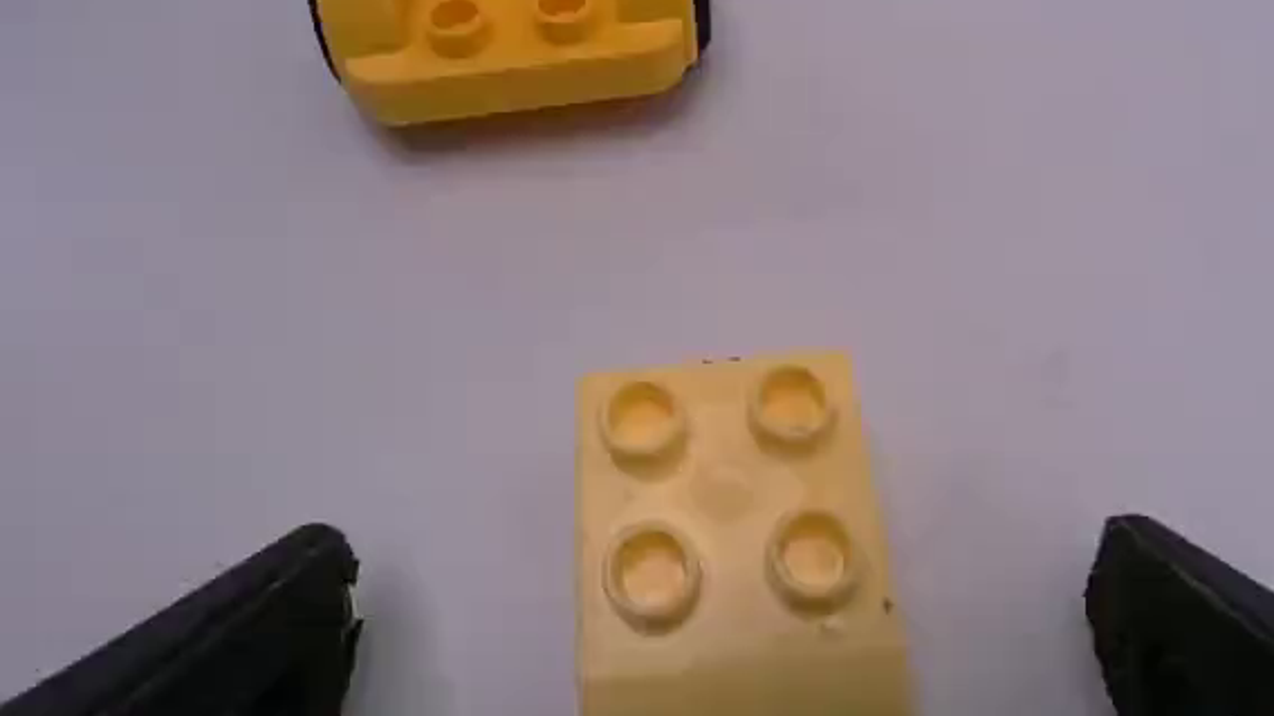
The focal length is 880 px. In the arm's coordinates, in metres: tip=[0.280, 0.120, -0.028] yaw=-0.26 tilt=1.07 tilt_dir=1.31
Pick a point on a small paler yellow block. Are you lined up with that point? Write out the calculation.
Small paler yellow block: at (741, 620)
Where the gripper would land if lowered vertically: (727, 571)
Offset right in the picture ≈ 0.002 m
Offset up in the picture ≈ -0.006 m
Picture right, in the arm's axes = (cos(yaw), sin(yaw)) = (cos(-0.26), sin(-0.26)) = (0.966, -0.257)
Picture up, in the arm's axes = (-sin(yaw), cos(yaw)) = (0.257, 0.966)
Move = offset right × picture right + offset up × picture up = 0.002 × (0.966, -0.257) + (-0.006) × (0.257, 0.966) = (0.000, -0.006) m
Goal = tip + move = (0.280, 0.120) + (0.000, -0.006) = (0.280, 0.114) m
Length of the move = √(0.000² + (-0.006)²) = 0.006 m
Lined up (within 0.02 m)? 0.006 < 0.02, so yes
